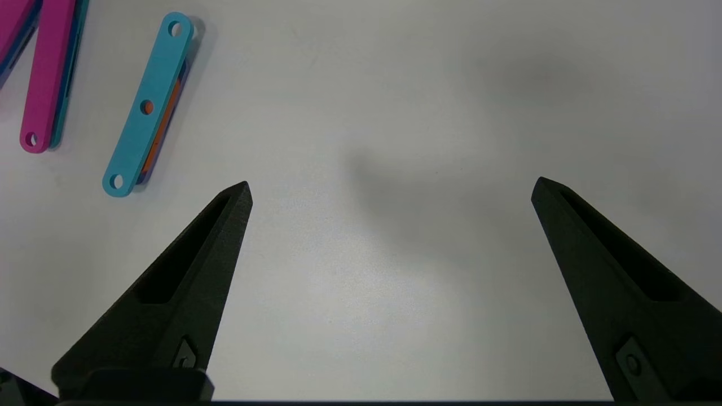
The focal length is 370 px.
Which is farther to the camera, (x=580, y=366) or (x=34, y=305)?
(x=34, y=305)

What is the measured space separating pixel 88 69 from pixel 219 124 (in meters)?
0.10

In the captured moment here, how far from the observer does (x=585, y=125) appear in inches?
7.56

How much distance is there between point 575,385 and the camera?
193 mm

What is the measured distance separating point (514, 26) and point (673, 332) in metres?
0.18

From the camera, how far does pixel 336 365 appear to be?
0.22m

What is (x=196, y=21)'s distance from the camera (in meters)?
0.23

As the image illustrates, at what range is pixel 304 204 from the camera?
21.8 centimetres

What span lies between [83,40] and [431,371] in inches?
12.04

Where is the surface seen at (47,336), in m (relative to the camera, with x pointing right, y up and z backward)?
(-0.221, -0.090, -0.254)

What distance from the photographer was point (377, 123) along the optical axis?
0.689ft

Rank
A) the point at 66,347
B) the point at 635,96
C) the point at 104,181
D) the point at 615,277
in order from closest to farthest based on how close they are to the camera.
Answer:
the point at 615,277, the point at 635,96, the point at 104,181, the point at 66,347

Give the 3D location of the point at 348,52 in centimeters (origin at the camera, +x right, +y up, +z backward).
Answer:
(-0.9, 9.0, -21.2)

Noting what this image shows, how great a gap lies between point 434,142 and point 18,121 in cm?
28.4

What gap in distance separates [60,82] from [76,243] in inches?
4.21

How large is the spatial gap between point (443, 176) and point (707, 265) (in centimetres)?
13.8

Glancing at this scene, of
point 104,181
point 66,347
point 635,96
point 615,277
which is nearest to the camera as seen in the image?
point 615,277

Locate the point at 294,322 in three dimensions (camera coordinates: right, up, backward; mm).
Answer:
(-42, -69, -220)

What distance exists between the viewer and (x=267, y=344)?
223mm

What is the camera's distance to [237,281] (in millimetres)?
226

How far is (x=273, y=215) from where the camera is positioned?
22.2 cm

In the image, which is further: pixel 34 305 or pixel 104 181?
pixel 34 305

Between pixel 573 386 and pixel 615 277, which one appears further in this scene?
pixel 573 386
